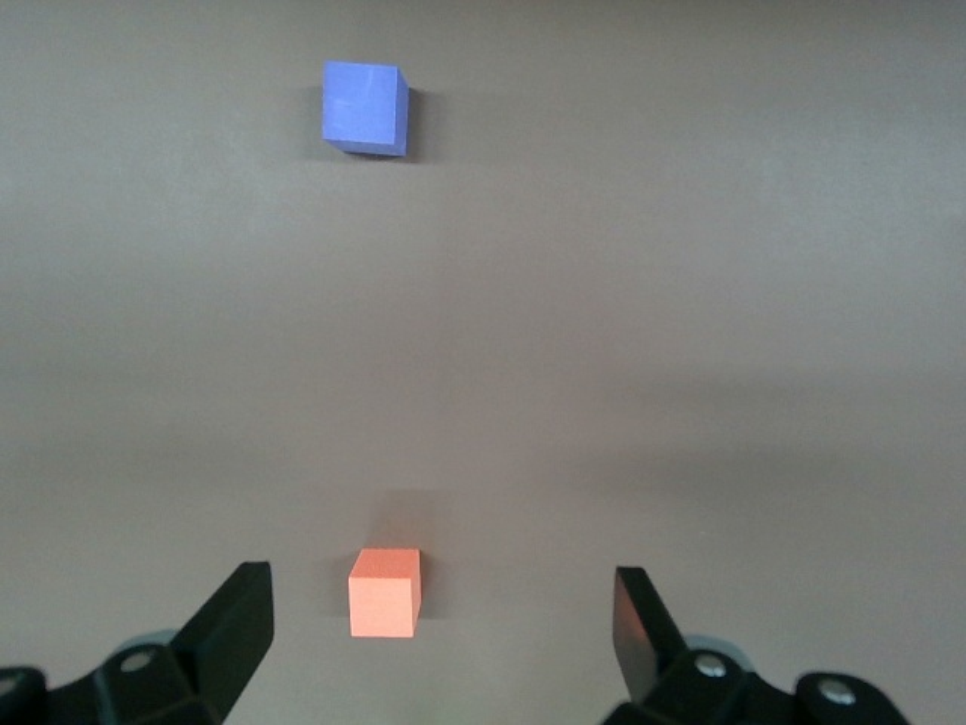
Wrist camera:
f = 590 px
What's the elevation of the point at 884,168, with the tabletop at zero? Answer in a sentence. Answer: It's 0.000 m up.
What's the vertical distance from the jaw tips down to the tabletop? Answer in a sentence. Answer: The drop is 0.408 m.
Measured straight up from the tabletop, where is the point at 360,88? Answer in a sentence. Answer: Its height is 0.059 m.
